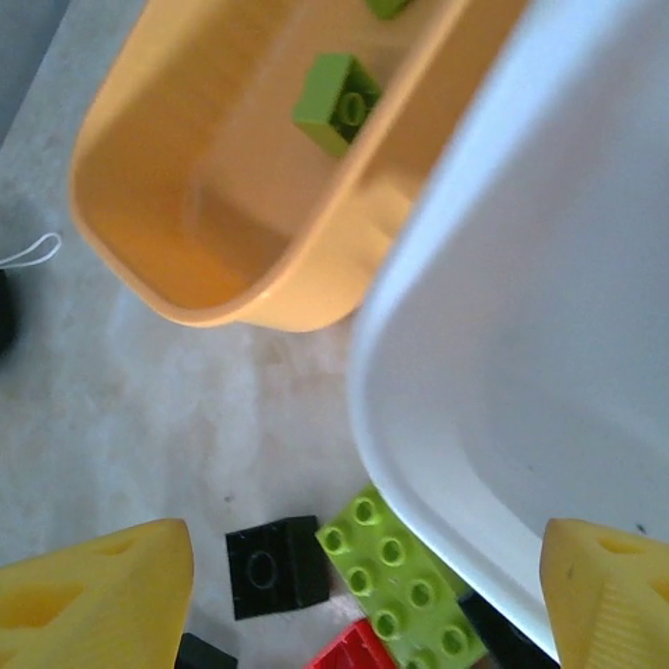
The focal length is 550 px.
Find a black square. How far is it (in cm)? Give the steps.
Pixel: (275, 558)
Edge pixels: (269, 524), (284, 610)
Span in pixels = sqrt((284 - 269)^2 + (610 - 524)^2) = 87 px
True span ≈ 3.0 cm
Depth = focal length * true span / span in pixels = 550 * 3.0 / 87 = 19.0 cm
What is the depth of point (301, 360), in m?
0.243
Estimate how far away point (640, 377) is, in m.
0.171
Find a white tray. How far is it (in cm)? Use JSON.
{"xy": [581, 342], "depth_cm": 18.1}
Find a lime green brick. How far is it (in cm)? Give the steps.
Pixel: (340, 94)
Edge pixels: (311, 138), (357, 60)
Span in pixels = sqrt((357 - 311)^2 + (138 - 60)^2) = 91 px
True span ≈ 3.6 cm
Depth = focal length * true span / span in pixels = 550 * 3.6 / 91 = 21.8 cm
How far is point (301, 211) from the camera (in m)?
0.257
